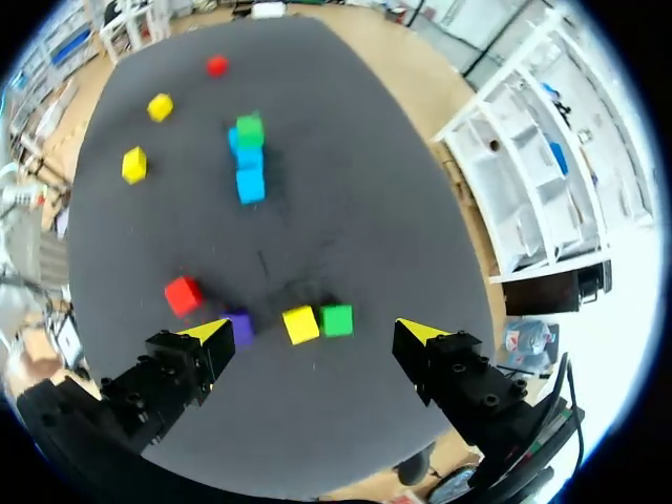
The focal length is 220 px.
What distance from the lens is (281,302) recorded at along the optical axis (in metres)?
0.245

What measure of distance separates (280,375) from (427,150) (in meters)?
0.428

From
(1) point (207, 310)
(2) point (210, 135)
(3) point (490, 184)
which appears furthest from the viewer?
(3) point (490, 184)

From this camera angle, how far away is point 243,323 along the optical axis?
0.667ft

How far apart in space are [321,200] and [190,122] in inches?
9.98

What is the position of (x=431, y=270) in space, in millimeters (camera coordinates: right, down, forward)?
(159, 37, 297)

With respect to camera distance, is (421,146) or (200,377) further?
(421,146)

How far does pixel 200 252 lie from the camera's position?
0.237 metres

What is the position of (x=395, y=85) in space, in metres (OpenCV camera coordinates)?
(0.624, -1.366, 1.464)

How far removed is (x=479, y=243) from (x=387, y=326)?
140.3cm

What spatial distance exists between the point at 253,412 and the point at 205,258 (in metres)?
0.199

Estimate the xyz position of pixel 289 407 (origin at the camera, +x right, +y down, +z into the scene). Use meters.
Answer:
(-0.040, 0.200, 0.217)

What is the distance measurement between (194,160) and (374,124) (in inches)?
11.64

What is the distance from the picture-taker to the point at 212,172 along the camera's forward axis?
0.261 metres

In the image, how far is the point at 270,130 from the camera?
29.4cm

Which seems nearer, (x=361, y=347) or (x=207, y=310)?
(x=207, y=310)

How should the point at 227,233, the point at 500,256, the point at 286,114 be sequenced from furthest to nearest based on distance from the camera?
the point at 500,256 → the point at 286,114 → the point at 227,233

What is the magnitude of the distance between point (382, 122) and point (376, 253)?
24.3cm

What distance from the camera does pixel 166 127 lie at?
10.23 inches

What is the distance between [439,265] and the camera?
0.302 meters

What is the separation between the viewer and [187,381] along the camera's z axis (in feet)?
0.182

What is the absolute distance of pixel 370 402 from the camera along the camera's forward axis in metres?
0.237

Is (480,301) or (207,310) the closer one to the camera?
(207,310)
